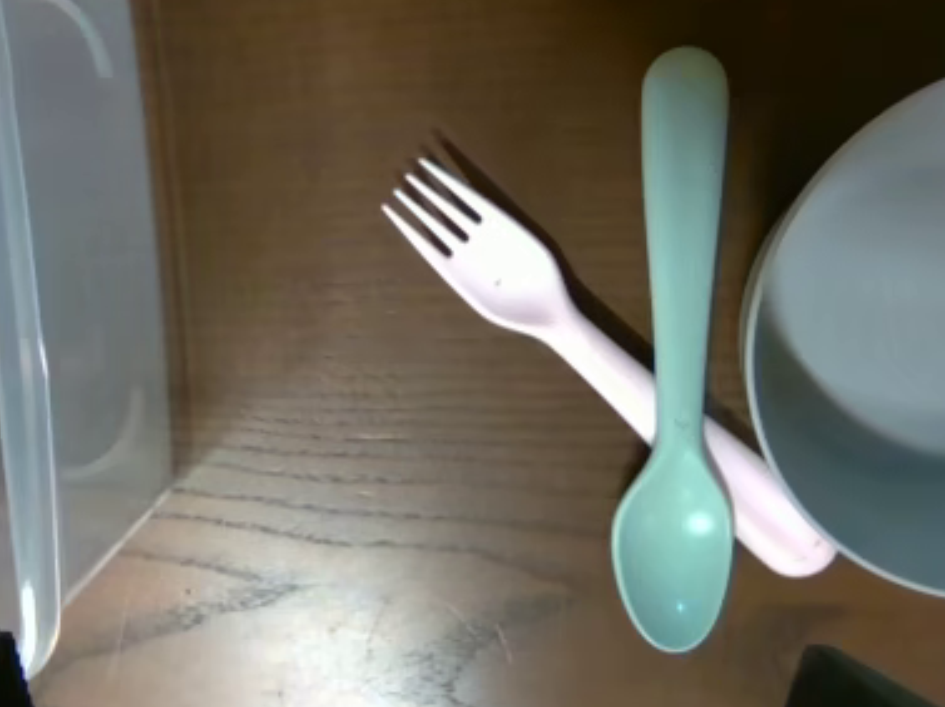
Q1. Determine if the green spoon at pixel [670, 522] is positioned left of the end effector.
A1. No.

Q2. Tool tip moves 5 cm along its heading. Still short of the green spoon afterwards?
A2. Yes.

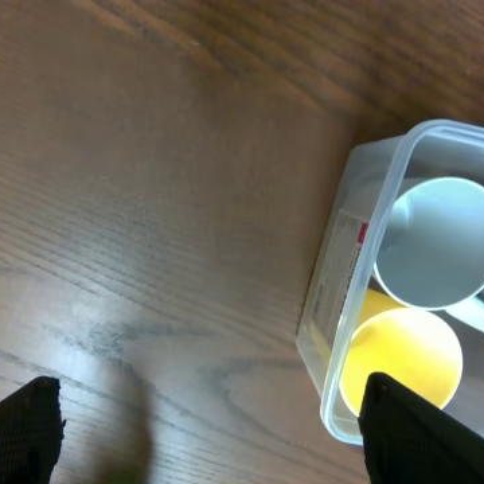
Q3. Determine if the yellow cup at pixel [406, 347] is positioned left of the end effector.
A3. No.

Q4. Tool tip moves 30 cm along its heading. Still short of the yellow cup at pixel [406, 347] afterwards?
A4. No.

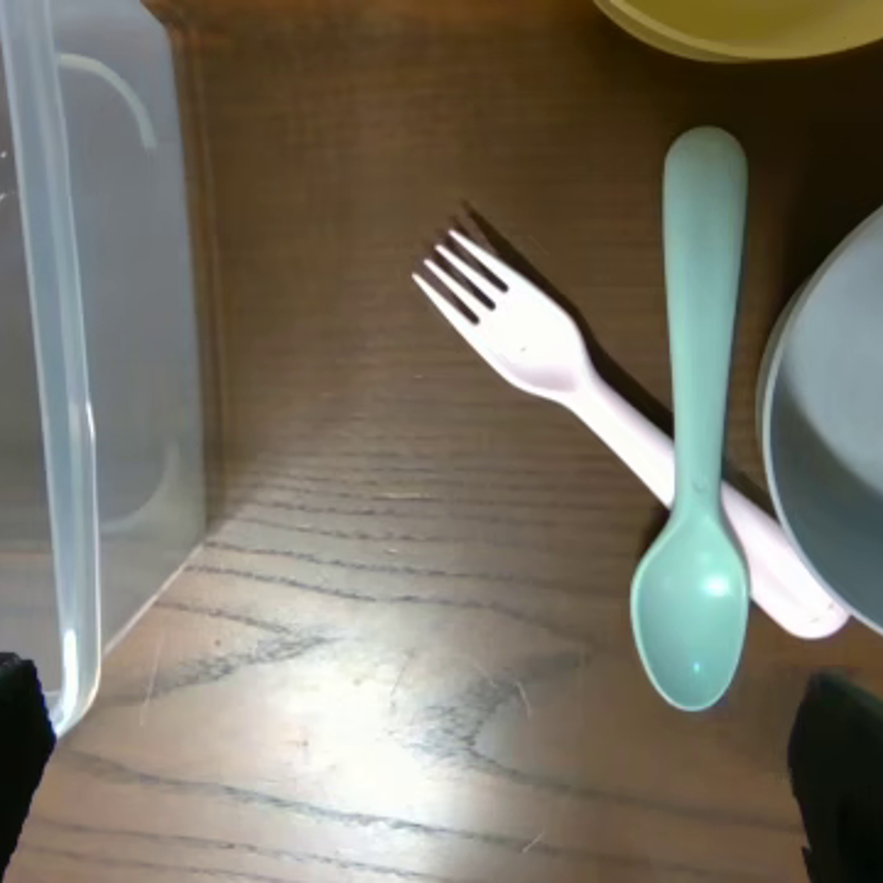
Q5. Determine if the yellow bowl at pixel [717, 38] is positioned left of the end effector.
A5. No.

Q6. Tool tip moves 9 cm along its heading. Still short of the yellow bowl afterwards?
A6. Yes.

